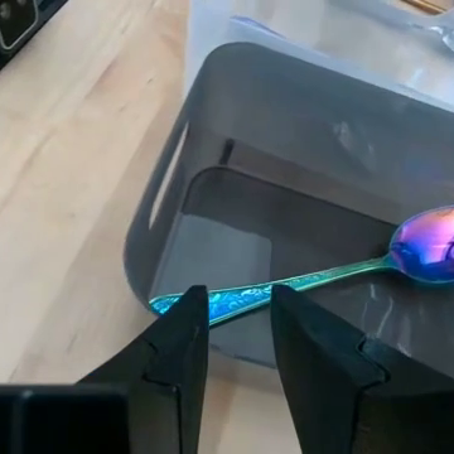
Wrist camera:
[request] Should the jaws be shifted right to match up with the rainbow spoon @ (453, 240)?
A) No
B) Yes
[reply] B)
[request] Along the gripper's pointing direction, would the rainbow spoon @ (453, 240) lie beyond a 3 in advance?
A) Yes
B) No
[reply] A)
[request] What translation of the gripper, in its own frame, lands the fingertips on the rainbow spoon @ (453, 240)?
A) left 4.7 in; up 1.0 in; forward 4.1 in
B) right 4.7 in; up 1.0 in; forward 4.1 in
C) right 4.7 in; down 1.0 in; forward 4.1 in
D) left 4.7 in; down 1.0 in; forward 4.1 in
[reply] C)
